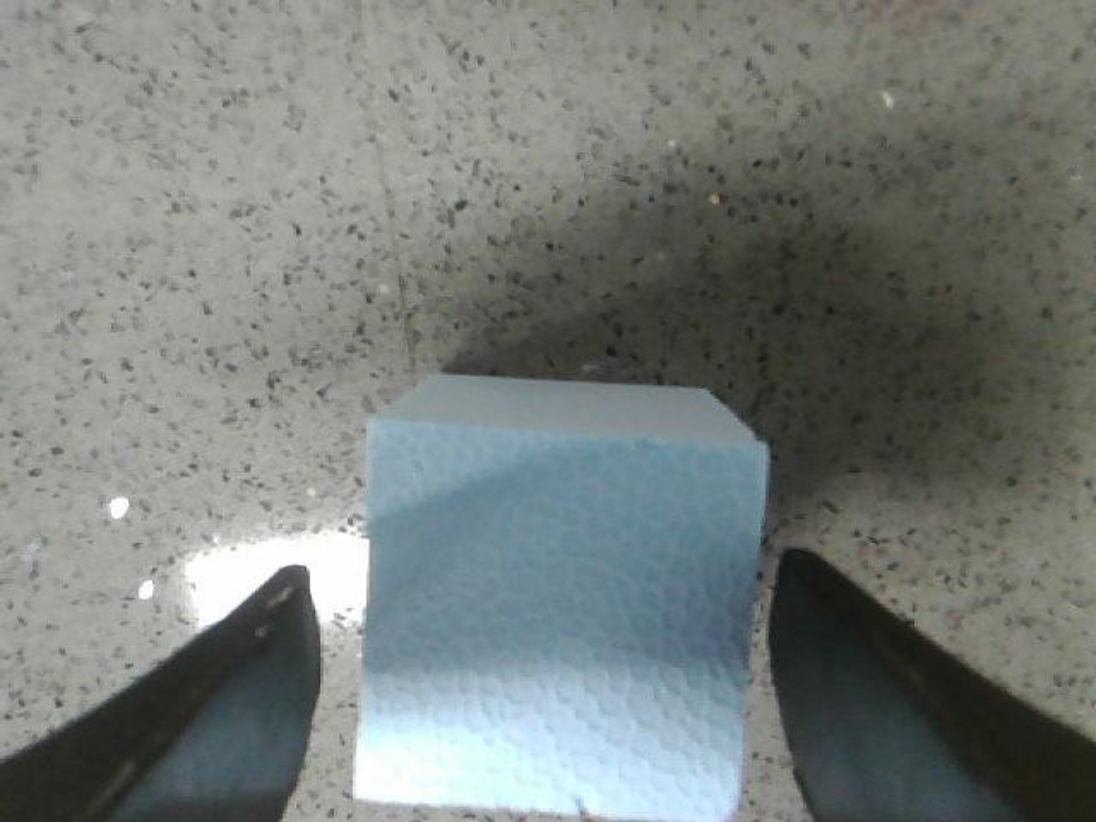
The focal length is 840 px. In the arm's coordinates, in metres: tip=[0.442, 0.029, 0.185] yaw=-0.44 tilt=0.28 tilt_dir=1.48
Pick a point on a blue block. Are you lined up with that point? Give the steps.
Blue block: at (565, 530)
Going straight down, the gripper lands at: (572, 591)
Gap right in the picture ≈ 0.000 m
Gap up in the picture ≈ 0.010 m
Picture right, in the arm's axes = (cos(yaw), sin(yaw)) = (cos(-0.44), sin(-0.44)) = (0.905, -0.426)
Picture up, in the arm's axes = (-sin(yaw), cos(yaw)) = (0.426, 0.905)
Move = gap right × picture right + gap up × picture up = 0.000 × (0.905, -0.426) + 0.010 × (0.426, 0.905) = (0.004, 0.009) m
Target = tip + move = (0.442, 0.029) + (0.004, 0.009) = (0.446, 0.038) m
Distance to move = √(0.004² + 0.009²) = 0.010 m
Lined up (within 0.02 m)? 0.010 < 0.02, so yes
